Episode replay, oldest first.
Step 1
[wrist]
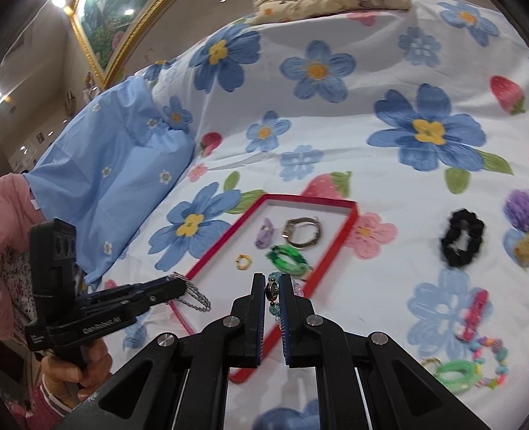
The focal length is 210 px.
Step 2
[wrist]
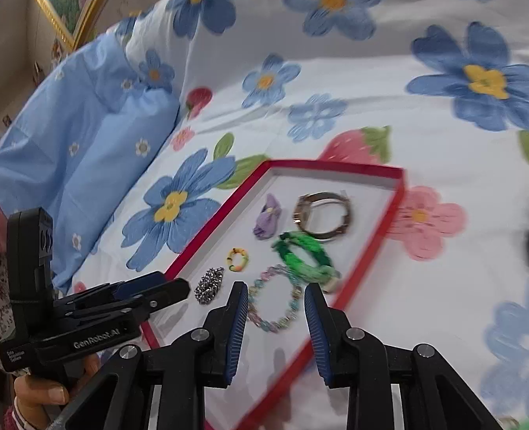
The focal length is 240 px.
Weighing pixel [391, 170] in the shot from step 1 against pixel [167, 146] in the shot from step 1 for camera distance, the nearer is pixel [391, 170] in the shot from step 1.
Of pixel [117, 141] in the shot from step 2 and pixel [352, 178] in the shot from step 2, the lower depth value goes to pixel [352, 178] in the shot from step 2.
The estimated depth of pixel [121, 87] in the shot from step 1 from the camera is 716 mm.
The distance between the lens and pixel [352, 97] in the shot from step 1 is 423 mm.
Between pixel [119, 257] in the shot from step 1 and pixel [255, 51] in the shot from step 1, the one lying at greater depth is pixel [119, 257] in the shot from step 1.
